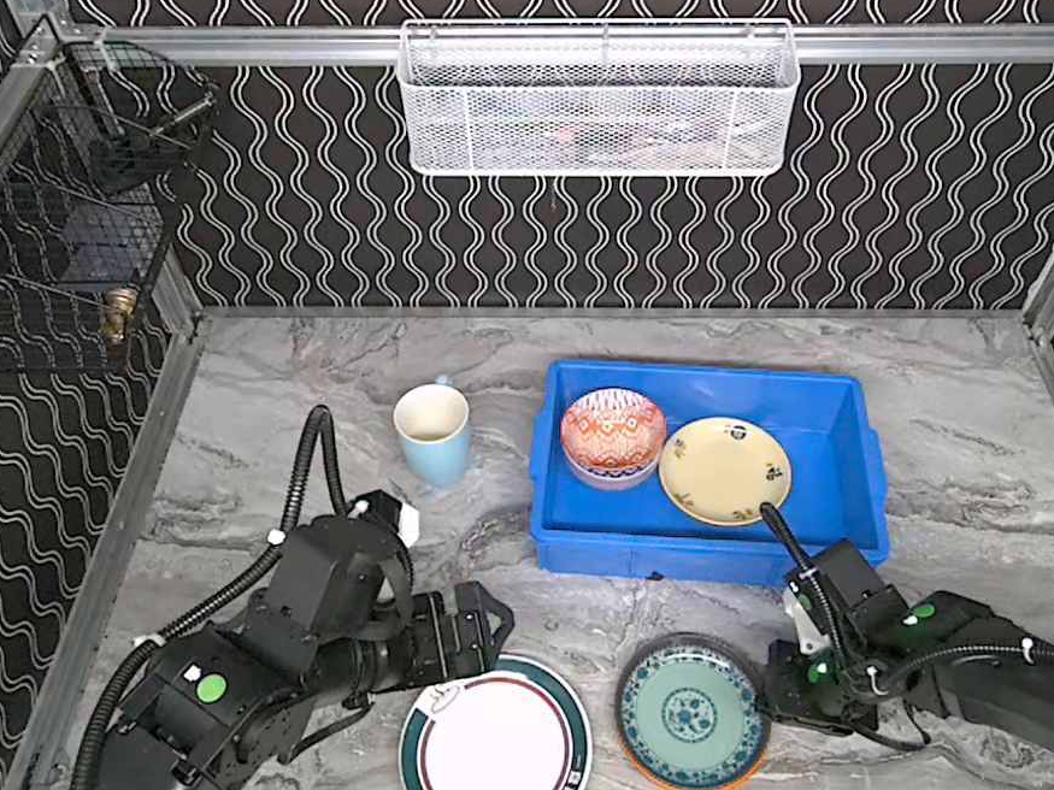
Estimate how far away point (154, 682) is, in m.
0.500
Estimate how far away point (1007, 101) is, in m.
1.027
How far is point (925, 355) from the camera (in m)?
1.185
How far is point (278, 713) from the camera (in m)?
0.505
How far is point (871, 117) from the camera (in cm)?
104.4
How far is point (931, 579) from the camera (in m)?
0.979
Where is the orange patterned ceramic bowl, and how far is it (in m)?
(607, 431), 1.046 m
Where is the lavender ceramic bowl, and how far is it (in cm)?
(598, 479), 97.8 cm
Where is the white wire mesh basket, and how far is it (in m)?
(623, 80), 0.604 m
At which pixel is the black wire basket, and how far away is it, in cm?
(53, 266), 95.6 cm
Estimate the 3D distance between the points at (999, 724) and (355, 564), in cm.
42.7
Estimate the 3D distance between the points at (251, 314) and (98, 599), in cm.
43.0
